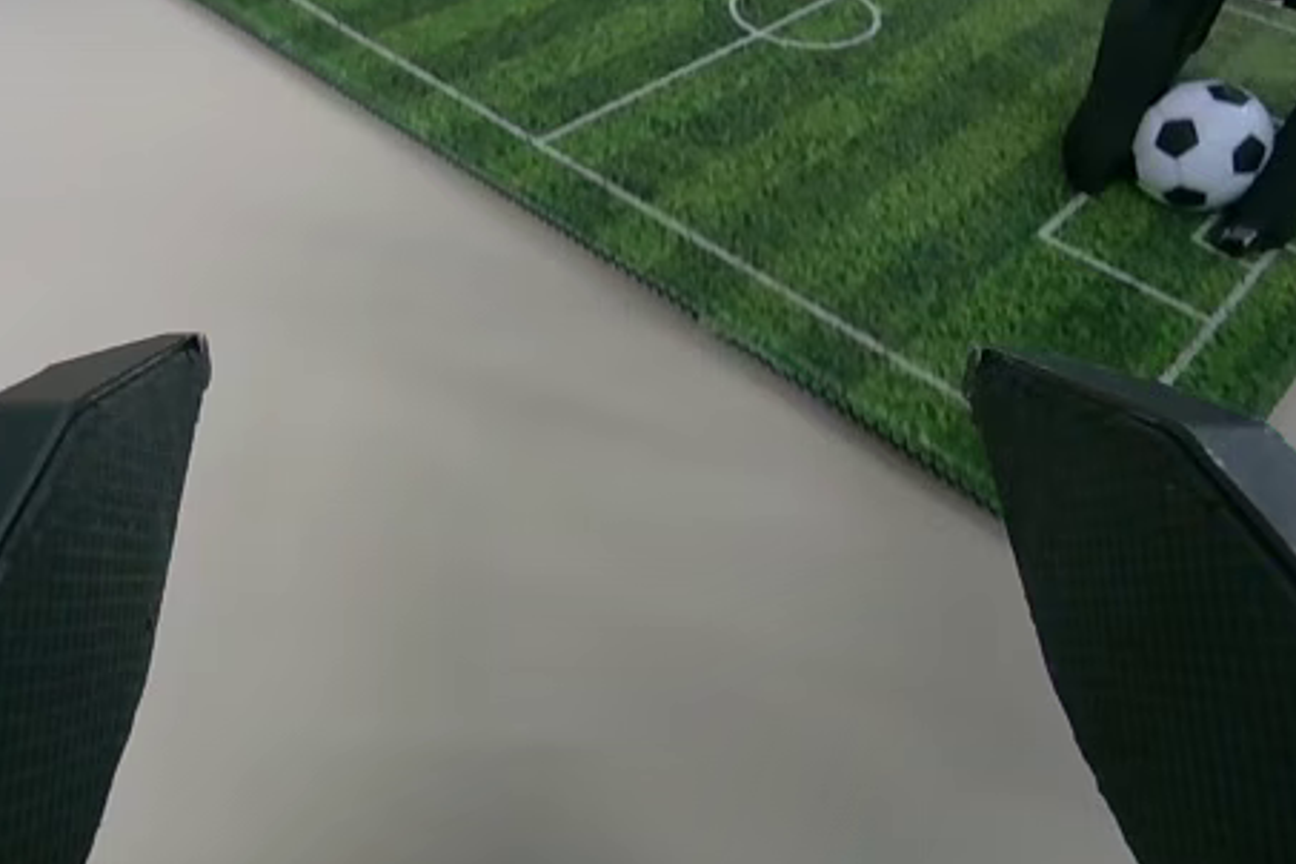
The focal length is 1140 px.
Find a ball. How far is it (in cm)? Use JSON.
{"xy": [1203, 141], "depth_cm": 18.9}
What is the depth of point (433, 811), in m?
0.110
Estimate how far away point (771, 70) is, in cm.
22.9
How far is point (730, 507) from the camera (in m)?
0.143
